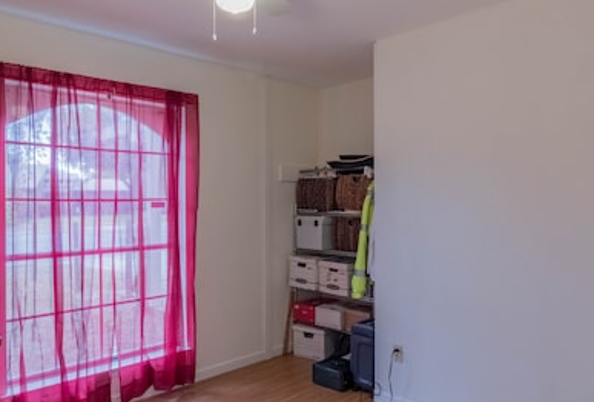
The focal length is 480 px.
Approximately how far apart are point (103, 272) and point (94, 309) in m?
0.24

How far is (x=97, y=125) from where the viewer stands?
119 inches

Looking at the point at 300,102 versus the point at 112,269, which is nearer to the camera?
the point at 112,269

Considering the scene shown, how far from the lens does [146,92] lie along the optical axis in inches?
129

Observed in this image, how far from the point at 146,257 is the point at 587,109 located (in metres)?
2.78

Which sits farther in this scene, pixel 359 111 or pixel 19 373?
pixel 359 111

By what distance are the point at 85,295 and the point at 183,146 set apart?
1.27 meters

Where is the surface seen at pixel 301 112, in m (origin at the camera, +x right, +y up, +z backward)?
(0.03, 0.84, -4.62)

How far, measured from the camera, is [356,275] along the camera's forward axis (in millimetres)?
3495

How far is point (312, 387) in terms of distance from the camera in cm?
361

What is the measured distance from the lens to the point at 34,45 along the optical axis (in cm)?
284

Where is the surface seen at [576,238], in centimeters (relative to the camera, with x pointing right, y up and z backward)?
(142, -20, -255)

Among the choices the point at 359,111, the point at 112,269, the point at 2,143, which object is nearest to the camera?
the point at 2,143

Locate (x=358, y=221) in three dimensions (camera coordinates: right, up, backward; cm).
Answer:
(49, -18, -398)

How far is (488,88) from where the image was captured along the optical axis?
9.45ft

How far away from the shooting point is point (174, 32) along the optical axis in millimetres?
3128

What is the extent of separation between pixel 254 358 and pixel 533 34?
10.3ft

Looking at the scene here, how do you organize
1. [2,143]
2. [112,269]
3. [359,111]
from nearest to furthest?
[2,143] → [112,269] → [359,111]

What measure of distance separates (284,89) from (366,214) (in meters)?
1.60

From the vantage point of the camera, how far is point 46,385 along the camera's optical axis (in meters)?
2.81

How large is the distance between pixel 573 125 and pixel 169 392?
10.1 ft

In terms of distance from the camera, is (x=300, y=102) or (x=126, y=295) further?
(x=300, y=102)

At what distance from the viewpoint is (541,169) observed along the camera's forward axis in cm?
267
